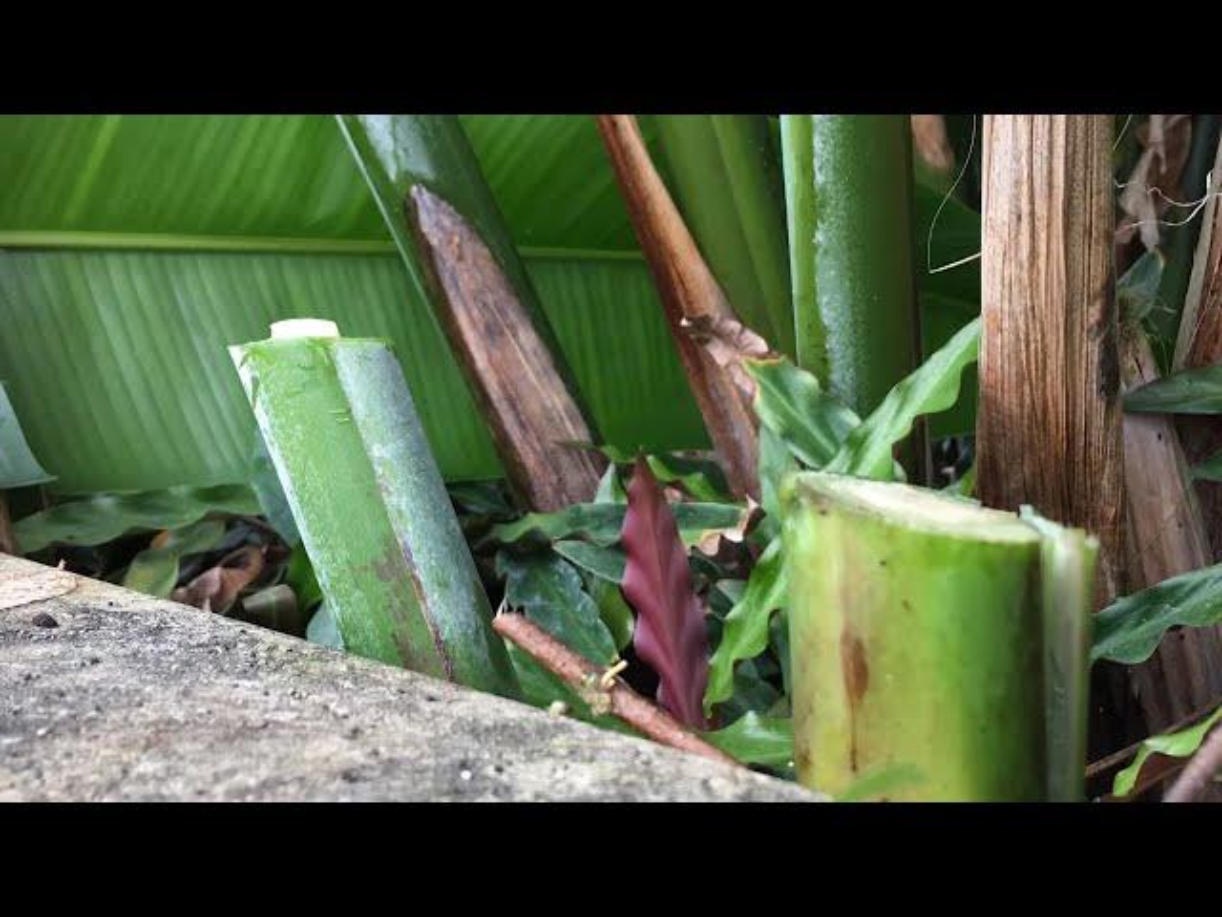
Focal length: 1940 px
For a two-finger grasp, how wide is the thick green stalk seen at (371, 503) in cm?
6.9 centimetres
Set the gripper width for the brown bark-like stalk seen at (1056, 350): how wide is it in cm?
5.8 centimetres
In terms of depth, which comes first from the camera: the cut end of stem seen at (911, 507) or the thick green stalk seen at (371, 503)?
the cut end of stem
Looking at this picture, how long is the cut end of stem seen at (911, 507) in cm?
8.8 centimetres
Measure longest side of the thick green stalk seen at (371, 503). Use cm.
18.4 centimetres
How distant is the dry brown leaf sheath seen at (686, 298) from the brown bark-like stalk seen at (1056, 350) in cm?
27.7 centimetres
